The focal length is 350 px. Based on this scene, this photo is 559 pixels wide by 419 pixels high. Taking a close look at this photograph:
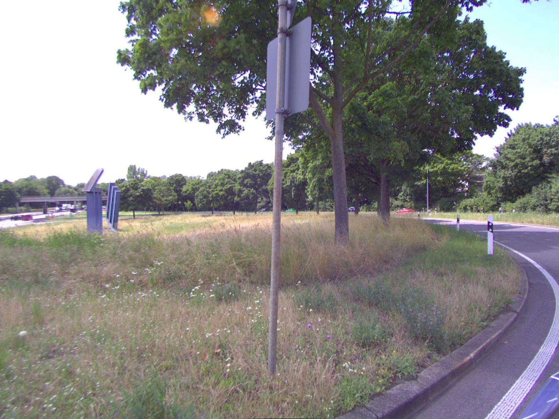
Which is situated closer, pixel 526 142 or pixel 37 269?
pixel 37 269

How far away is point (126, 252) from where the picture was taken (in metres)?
7.50

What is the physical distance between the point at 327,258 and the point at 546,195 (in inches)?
1849

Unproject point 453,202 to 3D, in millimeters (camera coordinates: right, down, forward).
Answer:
(31297, -1216, 61979)

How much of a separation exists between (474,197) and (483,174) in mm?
4082

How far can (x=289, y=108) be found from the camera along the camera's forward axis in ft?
8.36

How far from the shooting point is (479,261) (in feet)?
26.9

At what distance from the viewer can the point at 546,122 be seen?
56.8 meters

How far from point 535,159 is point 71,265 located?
53518 mm

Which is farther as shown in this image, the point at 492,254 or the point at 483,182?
the point at 483,182

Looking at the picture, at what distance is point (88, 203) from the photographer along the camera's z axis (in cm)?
6247

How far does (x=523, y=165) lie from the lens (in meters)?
45.6

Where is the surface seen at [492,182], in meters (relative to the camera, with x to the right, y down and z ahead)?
(32.52, -3.93, 52.54)

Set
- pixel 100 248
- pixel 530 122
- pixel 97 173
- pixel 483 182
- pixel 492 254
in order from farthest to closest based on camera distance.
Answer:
pixel 97 173, pixel 530 122, pixel 483 182, pixel 492 254, pixel 100 248

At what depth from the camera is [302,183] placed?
64.4m

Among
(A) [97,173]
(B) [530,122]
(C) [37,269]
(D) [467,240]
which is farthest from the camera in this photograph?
(A) [97,173]

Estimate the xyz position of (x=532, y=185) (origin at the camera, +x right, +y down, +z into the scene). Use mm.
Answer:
(33894, -3123, 46008)

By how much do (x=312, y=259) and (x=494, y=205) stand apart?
54367 millimetres

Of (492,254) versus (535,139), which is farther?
(535,139)

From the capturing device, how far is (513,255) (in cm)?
972

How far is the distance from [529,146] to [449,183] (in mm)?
18393

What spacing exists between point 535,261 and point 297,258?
24.1ft

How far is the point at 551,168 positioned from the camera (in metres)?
44.9
